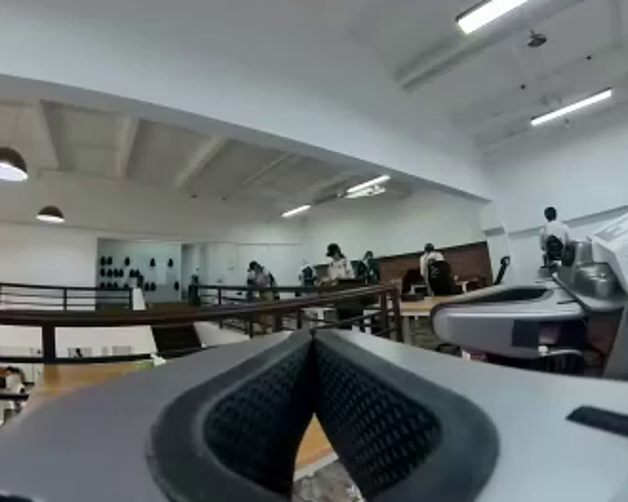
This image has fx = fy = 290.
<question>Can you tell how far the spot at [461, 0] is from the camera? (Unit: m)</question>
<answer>Looks like 2.057 m.</answer>
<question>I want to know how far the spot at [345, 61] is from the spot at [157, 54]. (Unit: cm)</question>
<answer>About 198.9 cm.</answer>
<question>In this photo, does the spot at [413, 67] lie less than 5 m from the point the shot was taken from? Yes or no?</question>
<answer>yes</answer>
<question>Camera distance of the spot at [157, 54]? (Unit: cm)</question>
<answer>I'd estimate 141.5 cm.</answer>
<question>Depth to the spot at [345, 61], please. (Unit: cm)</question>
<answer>Somewhere near 262.5 cm.</answer>
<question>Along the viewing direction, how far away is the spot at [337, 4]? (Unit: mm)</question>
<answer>The spot at [337, 4] sits about 2201 mm away.</answer>
